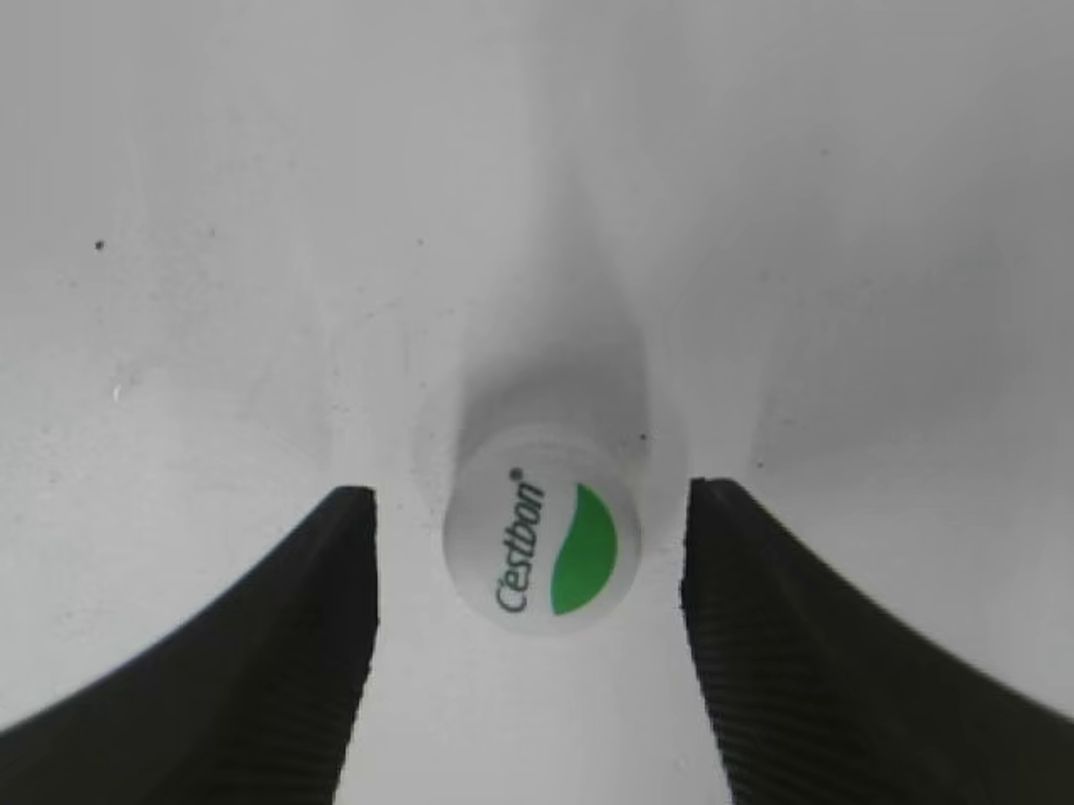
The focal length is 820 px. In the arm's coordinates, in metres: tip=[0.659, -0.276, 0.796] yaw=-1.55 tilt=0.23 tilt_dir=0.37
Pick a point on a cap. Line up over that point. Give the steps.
Cap: pixel (544, 522)
Going straight down, the gripper lands at: (533, 542)
Offset right in the image ≈ 0.002 m
Offset up in the image ≈ 0.004 m
Image right, in the arm's axes = (cos(yaw), sin(yaw)) = (cos(-1.55), sin(-1.55)) = (0.021, -1.000)
Image up, in the arm's axes = (-sin(yaw), cos(yaw)) = (1.000, 0.021)
Move = offset right × image right + offset up × image up = 0.002 × (0.021, -1.000) + 0.004 × (1.000, 0.021) = (0.004, -0.002) m
New position = tip + move = (0.659, -0.276) + (0.004, -0.002) = (0.663, -0.278) m
Length of the move = √(0.004² + (-0.002)²) = 0.004 m
Lined up before moving (within 0.02 m)? 0.004 < 0.02, so yes
